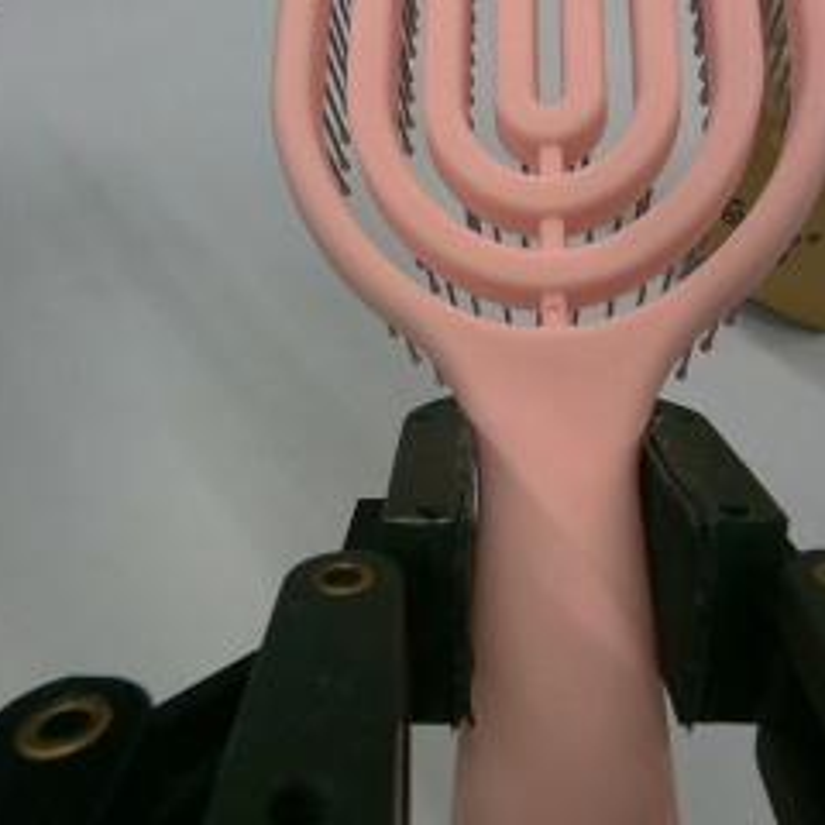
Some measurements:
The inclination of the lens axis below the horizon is 54 deg.
